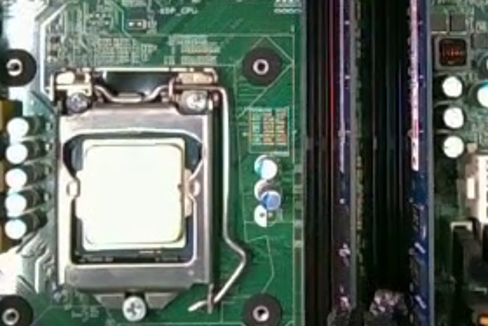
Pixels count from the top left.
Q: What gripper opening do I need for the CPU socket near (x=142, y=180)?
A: About 2 inches.
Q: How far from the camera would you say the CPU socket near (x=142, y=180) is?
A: Looks like 8 inches.
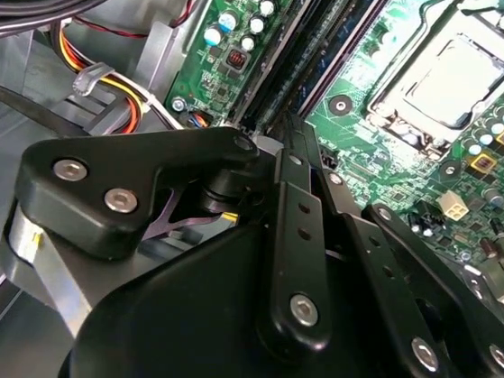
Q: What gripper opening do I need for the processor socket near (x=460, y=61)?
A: About 2 inches.
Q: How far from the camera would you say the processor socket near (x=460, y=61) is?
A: Looks like 6 inches.
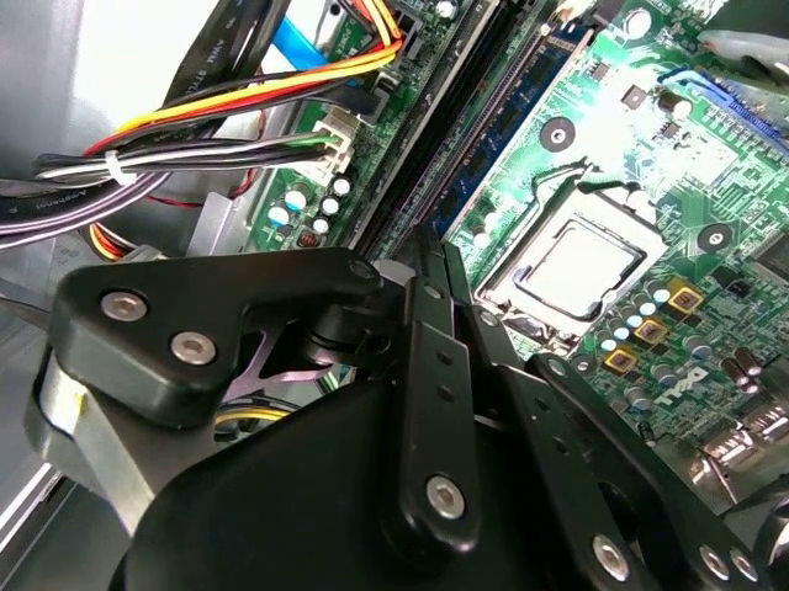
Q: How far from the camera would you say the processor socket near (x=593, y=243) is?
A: Looks like 7 inches.
